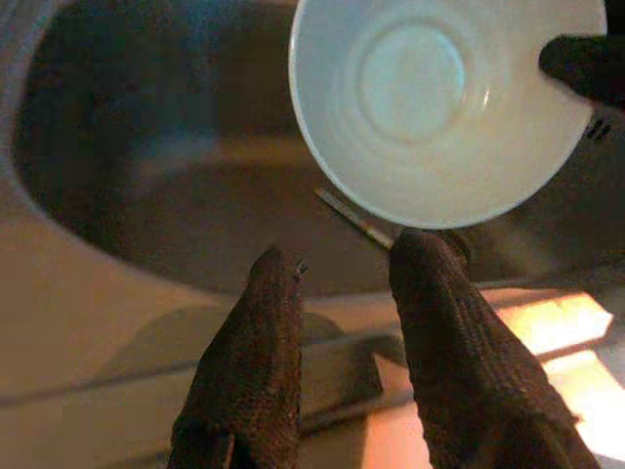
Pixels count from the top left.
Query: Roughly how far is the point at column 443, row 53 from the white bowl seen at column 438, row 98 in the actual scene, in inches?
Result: Approximately 1 in
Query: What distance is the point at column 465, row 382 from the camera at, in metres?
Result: Approximately 0.06 m
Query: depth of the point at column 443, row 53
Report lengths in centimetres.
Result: Approximately 21 cm
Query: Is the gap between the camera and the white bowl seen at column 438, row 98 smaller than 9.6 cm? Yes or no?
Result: No
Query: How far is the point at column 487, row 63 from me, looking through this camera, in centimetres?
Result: Approximately 21 cm
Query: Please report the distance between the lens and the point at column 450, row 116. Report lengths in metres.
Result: Approximately 0.21 m
